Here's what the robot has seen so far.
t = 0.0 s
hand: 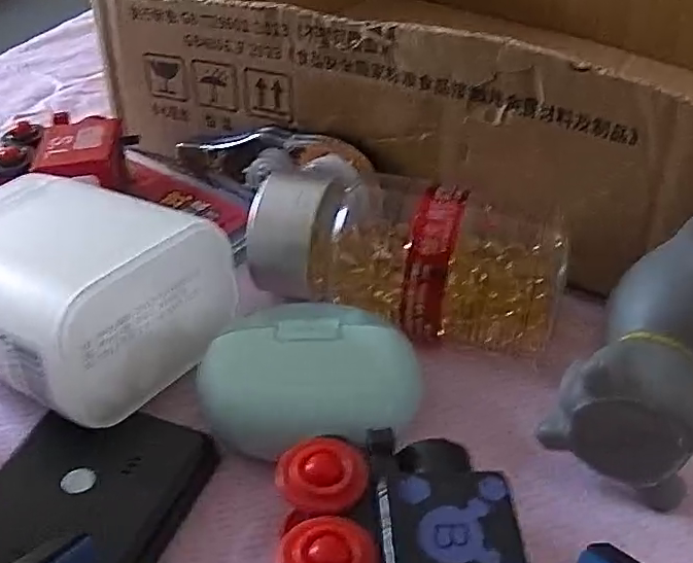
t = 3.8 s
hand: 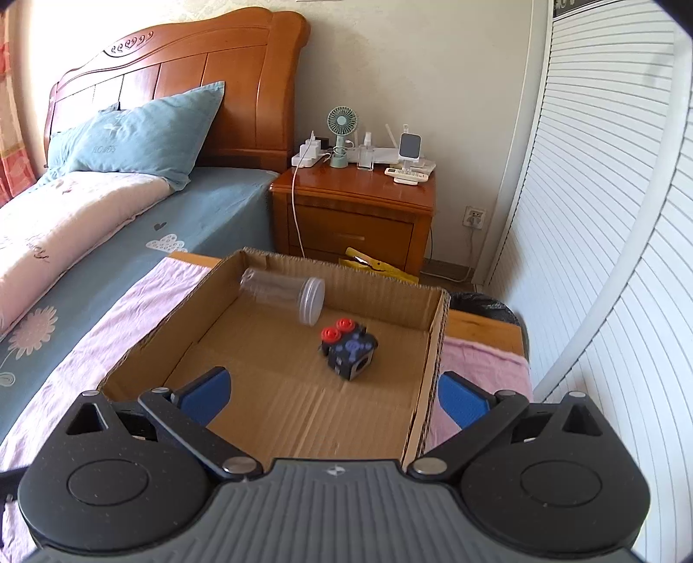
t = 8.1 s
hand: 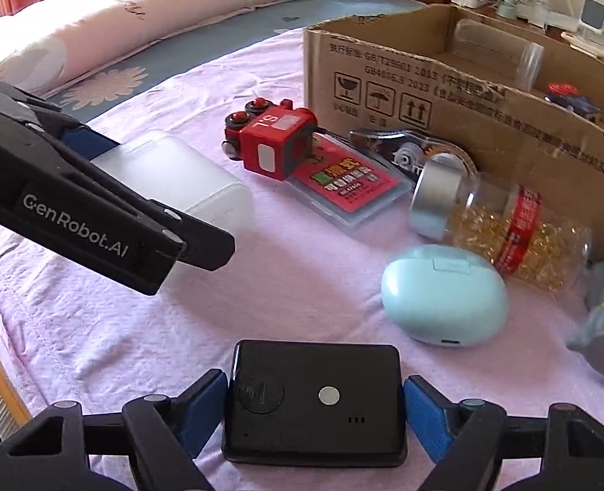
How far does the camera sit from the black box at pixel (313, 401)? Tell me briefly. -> About 0.128 m.
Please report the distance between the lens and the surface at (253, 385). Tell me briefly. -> It's roughly 0.132 m from the lens.
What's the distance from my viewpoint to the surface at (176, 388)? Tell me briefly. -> 0.157 m.
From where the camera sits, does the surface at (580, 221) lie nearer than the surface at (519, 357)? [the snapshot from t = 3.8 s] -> No
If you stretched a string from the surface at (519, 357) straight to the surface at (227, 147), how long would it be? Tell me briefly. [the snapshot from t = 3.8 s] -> They're about 1.112 m apart.
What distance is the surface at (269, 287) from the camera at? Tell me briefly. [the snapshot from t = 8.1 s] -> It's about 0.195 m away.
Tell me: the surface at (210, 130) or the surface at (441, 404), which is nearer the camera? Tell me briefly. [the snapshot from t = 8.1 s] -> The surface at (441, 404) is nearer.
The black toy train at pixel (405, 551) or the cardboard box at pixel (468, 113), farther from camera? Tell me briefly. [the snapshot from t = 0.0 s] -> The cardboard box is farther.
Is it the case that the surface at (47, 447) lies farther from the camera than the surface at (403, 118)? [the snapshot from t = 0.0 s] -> No
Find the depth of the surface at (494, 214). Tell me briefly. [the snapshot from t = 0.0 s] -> Depth: 0.212 m.
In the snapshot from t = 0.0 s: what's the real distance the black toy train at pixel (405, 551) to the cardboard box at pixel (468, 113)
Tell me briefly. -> Somewhere around 0.140 m.
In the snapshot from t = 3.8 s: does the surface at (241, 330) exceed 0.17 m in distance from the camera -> Yes
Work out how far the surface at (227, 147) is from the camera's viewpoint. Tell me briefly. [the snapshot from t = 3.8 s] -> Maybe 1.033 m.
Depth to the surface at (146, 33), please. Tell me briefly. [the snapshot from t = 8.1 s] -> Its depth is about 0.650 m.
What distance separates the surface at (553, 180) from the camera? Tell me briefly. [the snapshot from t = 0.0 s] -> It's about 0.229 m away.
